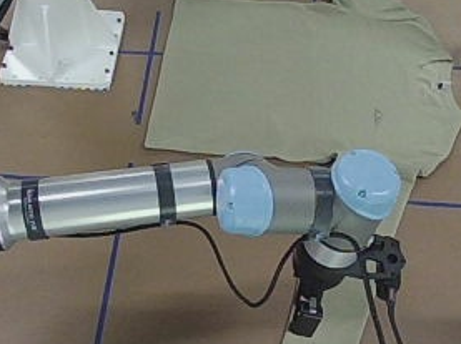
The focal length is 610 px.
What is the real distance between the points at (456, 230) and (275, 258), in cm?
36.3
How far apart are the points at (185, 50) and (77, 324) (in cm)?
73.5
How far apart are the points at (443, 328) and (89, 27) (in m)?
0.989
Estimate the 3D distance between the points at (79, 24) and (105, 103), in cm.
18.9
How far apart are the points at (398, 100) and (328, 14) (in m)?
0.325
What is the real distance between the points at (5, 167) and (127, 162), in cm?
25.1
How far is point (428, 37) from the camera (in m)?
1.514
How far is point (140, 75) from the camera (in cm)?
144.0
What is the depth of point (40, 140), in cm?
132.2
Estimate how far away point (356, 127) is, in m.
1.343
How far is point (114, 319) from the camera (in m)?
1.084
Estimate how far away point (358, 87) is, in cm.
141.7
